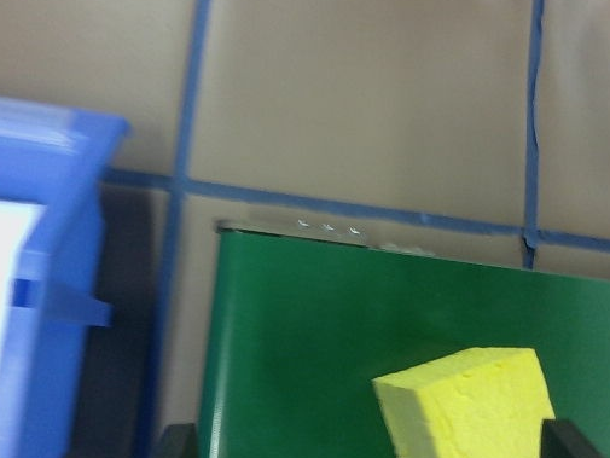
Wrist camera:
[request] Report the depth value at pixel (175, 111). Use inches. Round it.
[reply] ~15 inches.
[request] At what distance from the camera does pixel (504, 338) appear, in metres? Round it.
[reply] ~0.30 metres.
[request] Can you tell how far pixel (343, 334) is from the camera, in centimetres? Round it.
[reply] ~29 centimetres.
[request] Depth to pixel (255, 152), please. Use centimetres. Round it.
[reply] ~37 centimetres.
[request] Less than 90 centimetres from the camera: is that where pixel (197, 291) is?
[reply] Yes.
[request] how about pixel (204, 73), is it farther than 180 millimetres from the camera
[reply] Yes.
